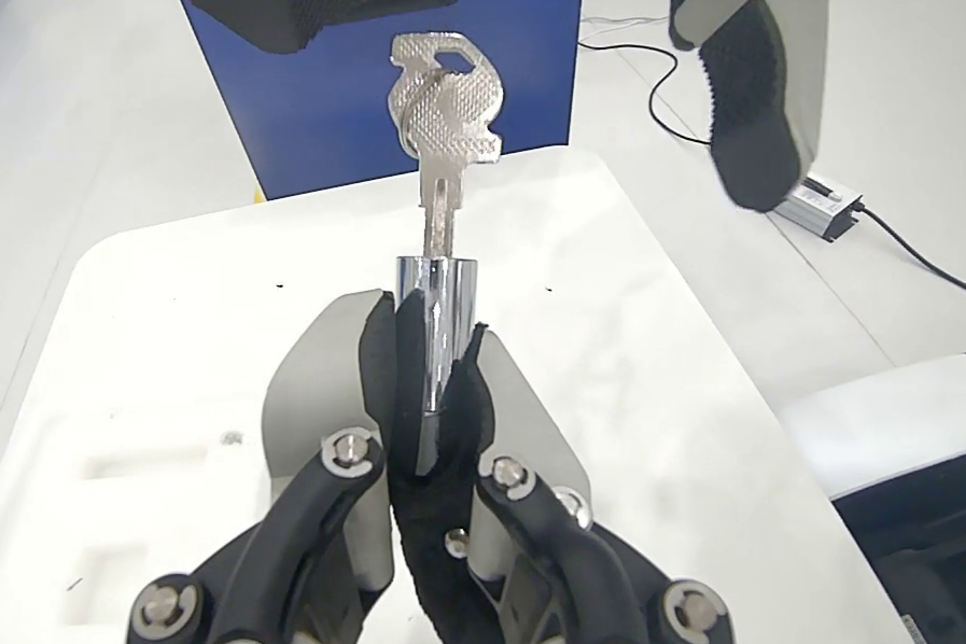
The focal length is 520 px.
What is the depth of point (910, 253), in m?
1.207
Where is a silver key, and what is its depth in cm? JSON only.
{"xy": [444, 113], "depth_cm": 12.4}
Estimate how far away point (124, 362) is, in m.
0.463
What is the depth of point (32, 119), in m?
2.171
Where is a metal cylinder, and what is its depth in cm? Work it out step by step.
Location: (444, 283)
Edge pixels: (428, 470), (437, 257)
Apparent size = √((437 − 428)² + (470 − 257)²) = 213 px
Physical size ≈ 4.7 cm
Depth = focal length × physical size ÷ apparent size = 520 × 4.7 ÷ 213 = 11.5 cm
